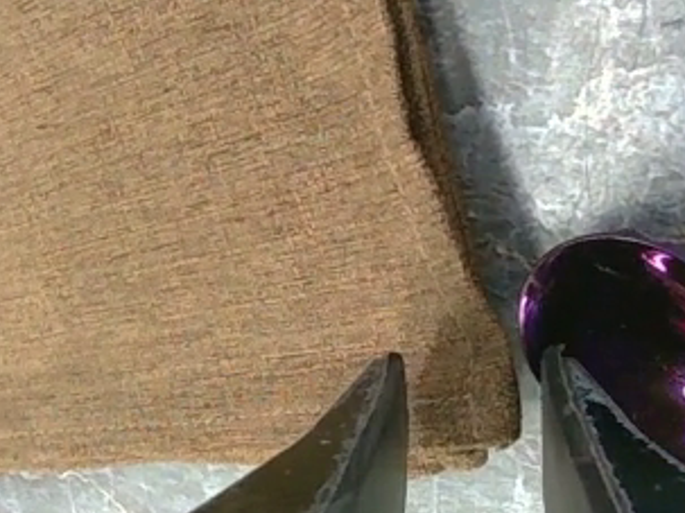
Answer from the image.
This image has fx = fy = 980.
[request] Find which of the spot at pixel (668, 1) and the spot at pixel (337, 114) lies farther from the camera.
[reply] the spot at pixel (337, 114)
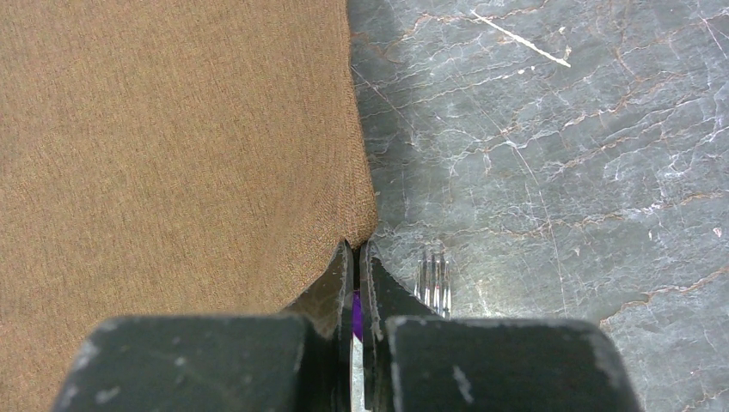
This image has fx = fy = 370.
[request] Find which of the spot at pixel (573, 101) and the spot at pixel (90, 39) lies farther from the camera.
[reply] the spot at pixel (90, 39)
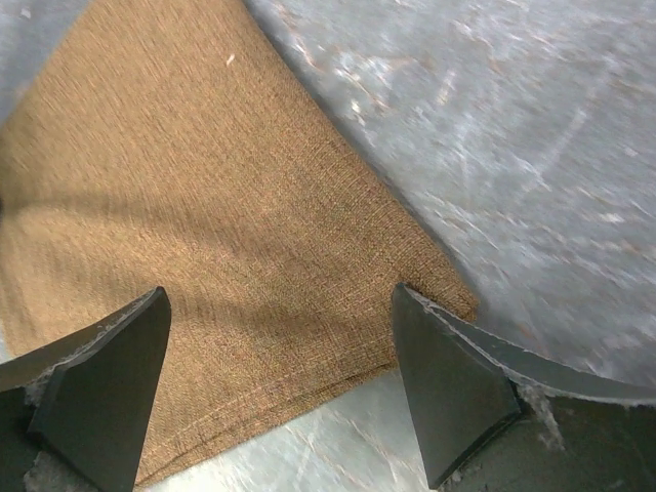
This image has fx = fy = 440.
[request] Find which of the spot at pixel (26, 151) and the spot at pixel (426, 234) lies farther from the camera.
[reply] the spot at pixel (26, 151)
